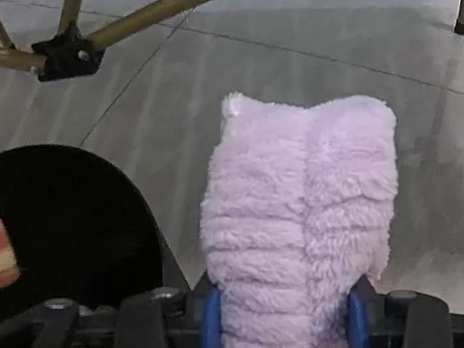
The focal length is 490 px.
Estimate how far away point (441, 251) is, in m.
0.55
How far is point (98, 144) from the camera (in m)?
0.69
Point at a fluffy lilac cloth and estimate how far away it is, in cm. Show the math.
Location: (302, 185)
Opposite edges: (203, 249), (388, 252)
Size in the image = √((388 - 203)² + (252 - 249)²) = 185 px
Physical size ≈ 4.7 cm
Depth = focal length · physical size / size in the image = 490 · 4.7 / 185 = 12.4 cm
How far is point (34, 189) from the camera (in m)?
0.34
